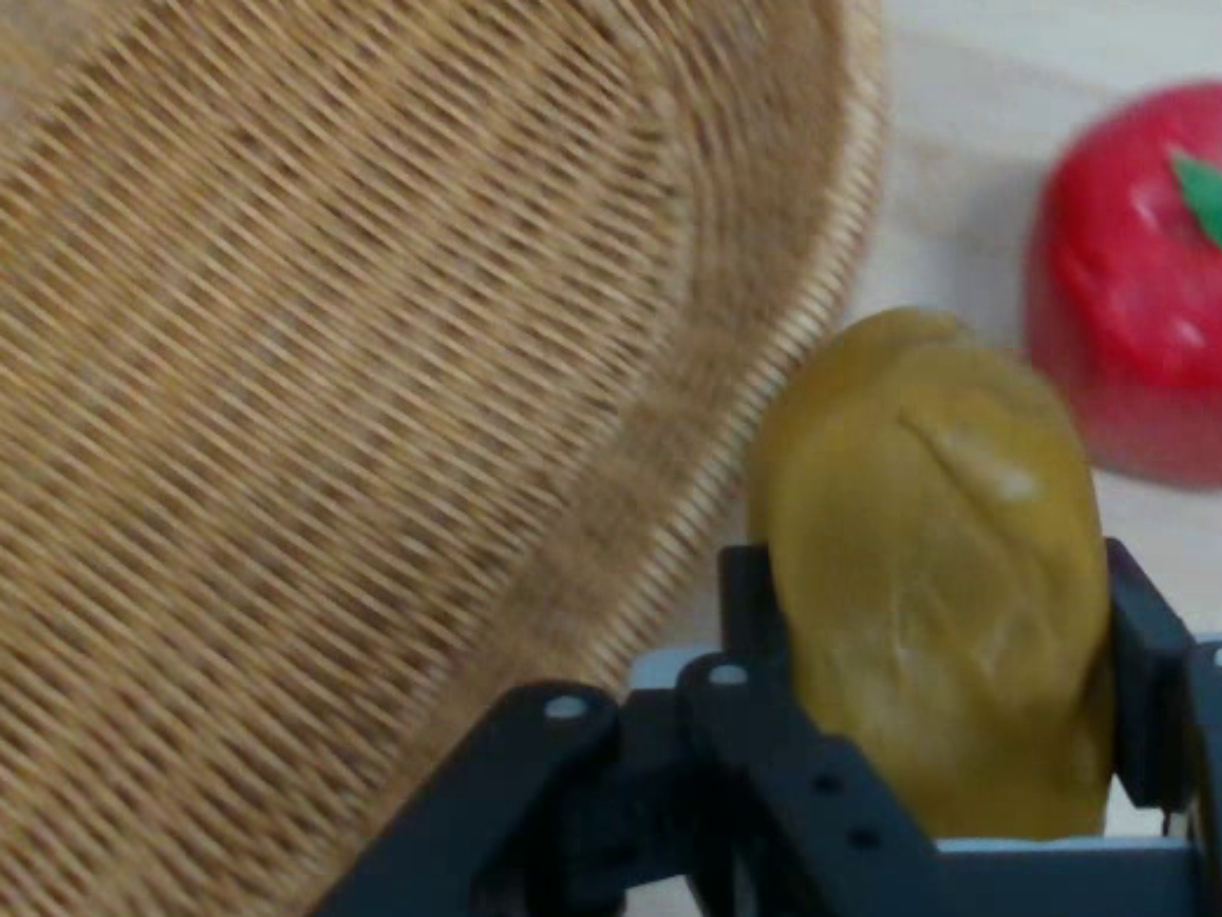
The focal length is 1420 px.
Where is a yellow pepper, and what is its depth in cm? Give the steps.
Position in the image: (938, 558)
Endpoints: (775, 590), (1105, 563)
Apparent span = √((1105 - 775)² + (590 - 563)²) = 331 px
Physical span ≈ 3.9 cm
Distance = focal length · physical span / apparent span = 1420 · 3.9 / 331 = 16.7 cm
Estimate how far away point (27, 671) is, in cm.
31.5
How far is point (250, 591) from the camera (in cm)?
31.5
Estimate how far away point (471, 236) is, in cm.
33.6
